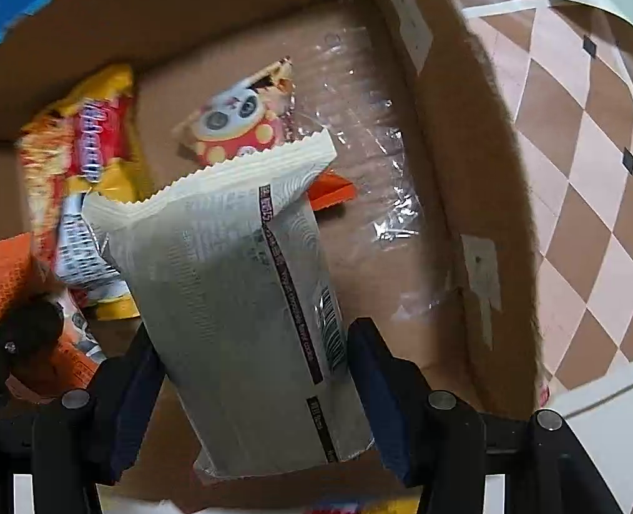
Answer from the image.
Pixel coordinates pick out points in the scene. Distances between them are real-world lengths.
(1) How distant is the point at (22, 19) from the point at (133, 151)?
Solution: 4.4 in
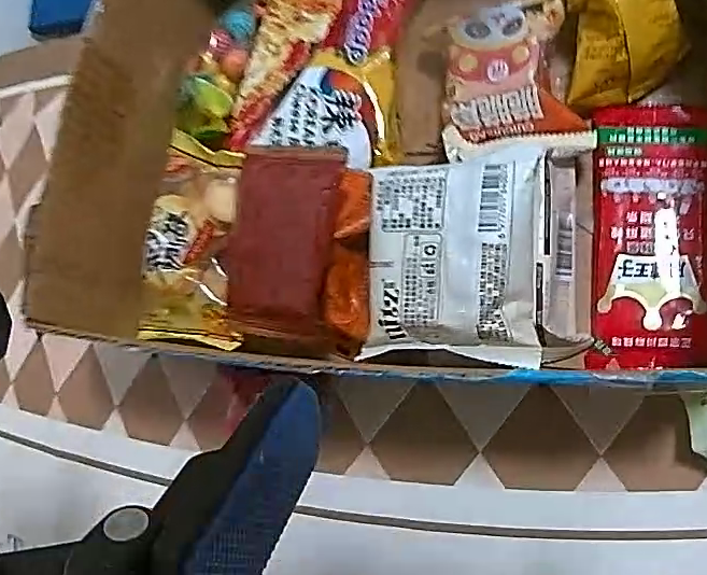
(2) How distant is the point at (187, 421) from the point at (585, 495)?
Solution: 9.0 in
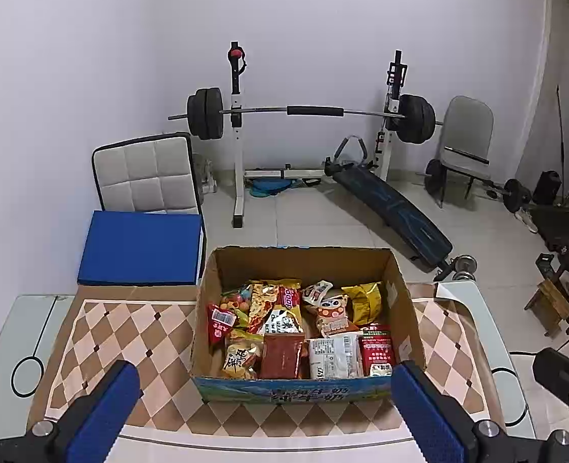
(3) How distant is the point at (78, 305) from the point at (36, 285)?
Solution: 10.3 in
